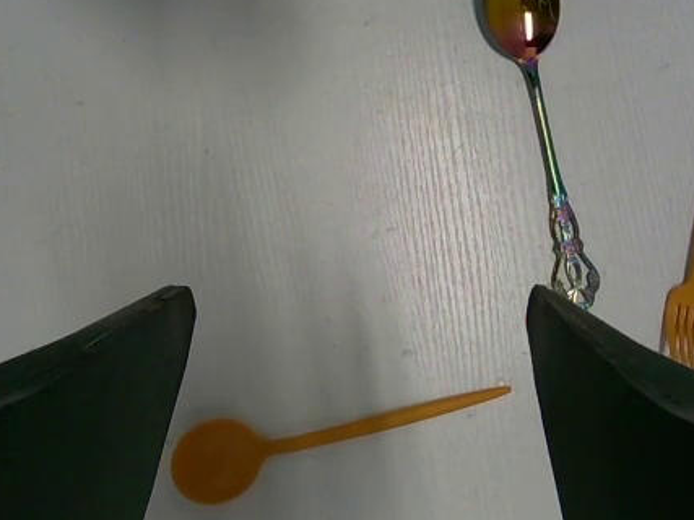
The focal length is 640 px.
Along the optical axis, what's the offset from the spot at column 621, row 486 to the spot at column 327, row 36? 25.3 cm
Please compute the straight-line distance between the spot at column 621, row 486 and the spot at column 194, row 236. 28.2 cm
Now find how far the spot at column 150, row 176 is from the spot at column 254, row 389. 12.6 cm
Work out how far the spot at column 416, row 446 is from the spot at column 384, row 238. 11.1 cm
Is the spot at column 416, row 446 more than 80 cm from where the picture was taken? Answer yes or no. no
How much distance separates the camera from the spot at column 384, row 238? 34.1 cm
